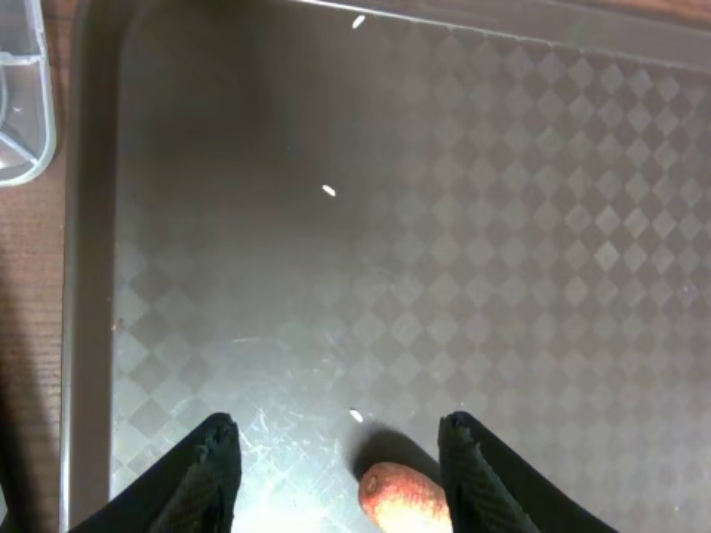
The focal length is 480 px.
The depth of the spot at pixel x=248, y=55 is 194 millimetres.
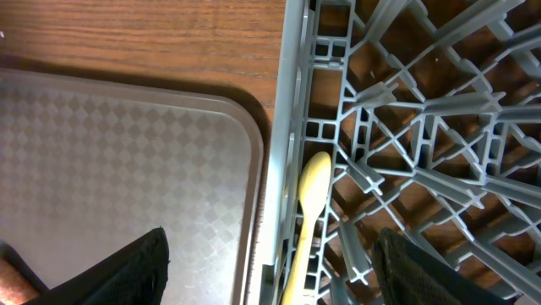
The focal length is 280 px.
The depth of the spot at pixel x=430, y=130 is 214 millimetres.
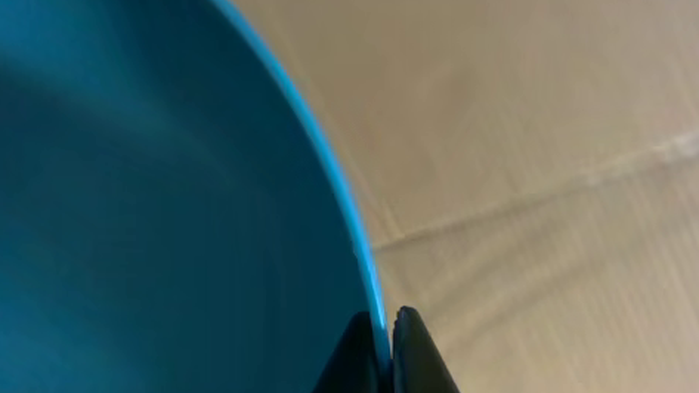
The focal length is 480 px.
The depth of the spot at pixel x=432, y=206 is 330 millimetres.
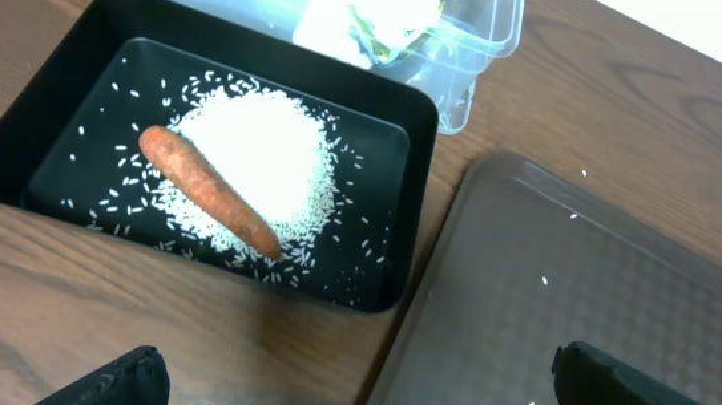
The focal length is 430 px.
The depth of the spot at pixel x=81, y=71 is 318 millimetres.
